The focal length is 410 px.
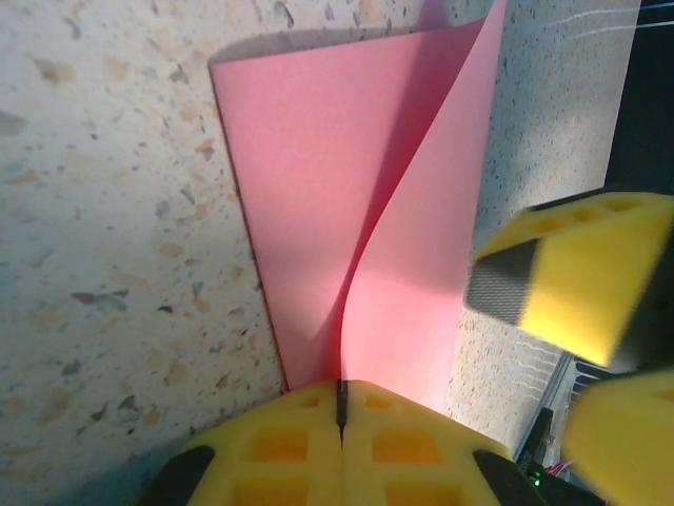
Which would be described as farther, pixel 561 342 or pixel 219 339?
pixel 561 342

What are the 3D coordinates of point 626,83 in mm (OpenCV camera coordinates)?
(349, -204, 490)

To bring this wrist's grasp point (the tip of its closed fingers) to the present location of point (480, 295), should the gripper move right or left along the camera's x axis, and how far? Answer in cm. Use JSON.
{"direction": "right", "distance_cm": 4.1}

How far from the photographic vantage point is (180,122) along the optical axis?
56 millimetres

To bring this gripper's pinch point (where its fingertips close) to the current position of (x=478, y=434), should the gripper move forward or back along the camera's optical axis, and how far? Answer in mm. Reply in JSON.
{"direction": "back", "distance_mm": 27}

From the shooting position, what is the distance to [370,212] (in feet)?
0.303

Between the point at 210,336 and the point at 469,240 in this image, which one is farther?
the point at 469,240

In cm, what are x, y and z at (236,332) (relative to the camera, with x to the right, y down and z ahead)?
(-1.8, 1.4, 7.1)

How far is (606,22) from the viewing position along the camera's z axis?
0.283 m

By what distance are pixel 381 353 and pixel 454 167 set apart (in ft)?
0.193

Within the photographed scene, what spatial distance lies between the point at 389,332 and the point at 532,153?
0.139 metres

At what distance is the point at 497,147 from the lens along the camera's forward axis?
0.158 metres

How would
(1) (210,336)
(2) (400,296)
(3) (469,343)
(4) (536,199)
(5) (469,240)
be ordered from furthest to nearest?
(4) (536,199)
(3) (469,343)
(5) (469,240)
(2) (400,296)
(1) (210,336)

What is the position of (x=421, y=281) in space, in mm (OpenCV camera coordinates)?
(24, 8, 118)

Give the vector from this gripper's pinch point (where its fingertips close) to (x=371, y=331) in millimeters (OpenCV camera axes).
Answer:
(7, -14, 10)

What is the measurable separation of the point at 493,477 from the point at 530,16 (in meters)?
0.169

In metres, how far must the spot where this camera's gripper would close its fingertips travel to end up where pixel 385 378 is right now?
0.026

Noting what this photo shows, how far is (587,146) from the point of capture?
12.67 inches

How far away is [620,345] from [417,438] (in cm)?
9.9

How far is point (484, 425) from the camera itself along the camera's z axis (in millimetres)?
236

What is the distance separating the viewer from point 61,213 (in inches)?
1.84

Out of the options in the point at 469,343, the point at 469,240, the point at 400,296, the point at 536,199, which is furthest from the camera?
the point at 536,199

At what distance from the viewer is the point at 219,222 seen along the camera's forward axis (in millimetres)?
64

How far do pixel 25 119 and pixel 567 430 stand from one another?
90 millimetres

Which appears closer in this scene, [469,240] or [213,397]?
[213,397]

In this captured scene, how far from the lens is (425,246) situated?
116 mm

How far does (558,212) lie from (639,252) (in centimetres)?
2.5
